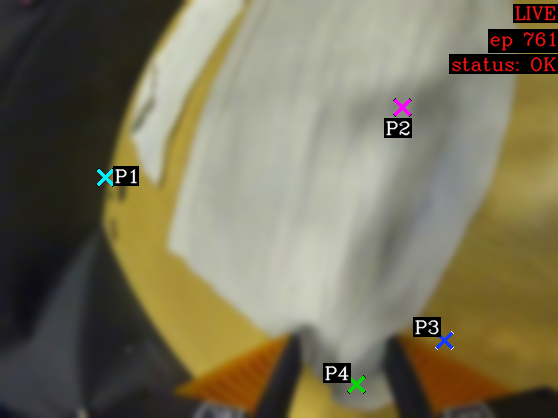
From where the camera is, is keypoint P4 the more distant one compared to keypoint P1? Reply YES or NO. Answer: NO.
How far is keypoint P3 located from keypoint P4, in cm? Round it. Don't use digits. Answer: Six centimetres.
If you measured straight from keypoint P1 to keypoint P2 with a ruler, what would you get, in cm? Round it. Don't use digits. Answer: Fifty-nine centimetres.
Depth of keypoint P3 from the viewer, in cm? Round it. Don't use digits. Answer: Eleven centimetres.
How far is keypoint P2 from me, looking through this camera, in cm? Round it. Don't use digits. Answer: Twelve centimetres.
